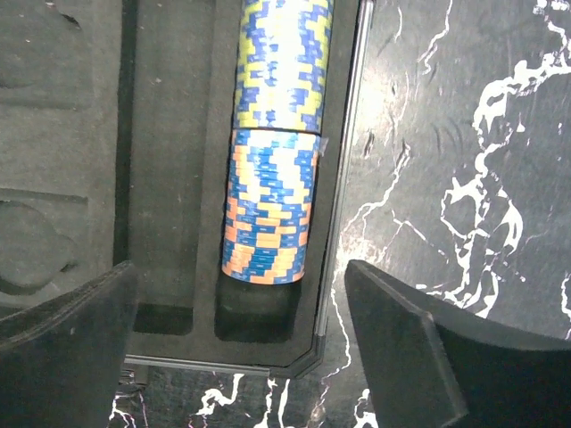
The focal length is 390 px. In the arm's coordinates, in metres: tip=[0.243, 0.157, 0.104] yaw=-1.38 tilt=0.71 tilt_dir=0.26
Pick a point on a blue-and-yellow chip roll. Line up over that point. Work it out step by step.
Blue-and-yellow chip roll: pixel (284, 62)
Going straight down, the gripper lands at: (245, 252)
Offset right in the image ≈ 0.016 m
Offset up in the image ≈ 0.079 m
Image right, in the arm's axes = (cos(yaw), sin(yaw)) = (cos(-1.38), sin(-1.38)) = (0.190, -0.982)
Image up, in the arm's axes = (-sin(yaw), cos(yaw)) = (0.982, 0.190)
Move = offset right · image right + offset up · image up = 0.016 · (0.190, -0.982) + 0.079 · (0.982, 0.190) = (0.081, -0.001) m
Goal = tip + move = (0.243, 0.157) + (0.081, -0.001) = (0.324, 0.156) m
Distance to move = √(0.081² + (-0.001)²) = 0.081 m
Lined up to begin with (within 0.02 m)? 0.081 ≥ 0.02, so no
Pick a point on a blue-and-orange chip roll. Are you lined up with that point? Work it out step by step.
Blue-and-orange chip roll: pixel (270, 209)
Going straight down, the gripper lands at: (245, 252)
Offset right in the image ≈ 0.011 m
Offset up in the image ≈ 0.019 m
Image right, in the arm's axes = (cos(yaw), sin(yaw)) = (cos(-1.38), sin(-1.38)) = (0.190, -0.982)
Image up, in the arm's axes = (-sin(yaw), cos(yaw)) = (0.982, 0.190)
Move = offset right · image right + offset up · image up = 0.011 · (0.190, -0.982) + 0.019 · (0.982, 0.190) = (0.021, -0.007) m
Goal = tip + move = (0.243, 0.157) + (0.021, -0.007) = (0.264, 0.150) m
Distance to move = √(0.021² + (-0.007)²) = 0.022 m
Lined up (within 0.02 m)? 0.022 ≥ 0.02, so no
